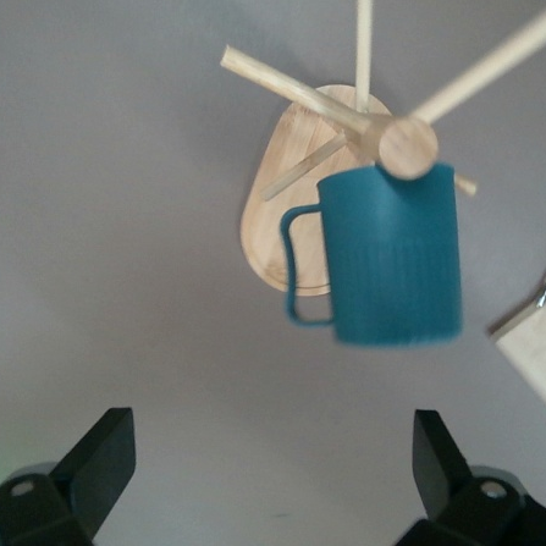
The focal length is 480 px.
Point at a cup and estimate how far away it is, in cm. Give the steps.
Location: (390, 227)
Endpoints: (365, 168), (375, 345)
Span in pixels = sqrt((375 - 365)**2 + (345 - 168)**2) = 177 px
True span ~ 9.5 cm
Depth = focal length * true span / span in pixels = 480 * 9.5 / 177 = 25.8 cm
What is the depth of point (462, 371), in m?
0.56
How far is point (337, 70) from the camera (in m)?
0.45
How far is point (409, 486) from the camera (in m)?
0.61
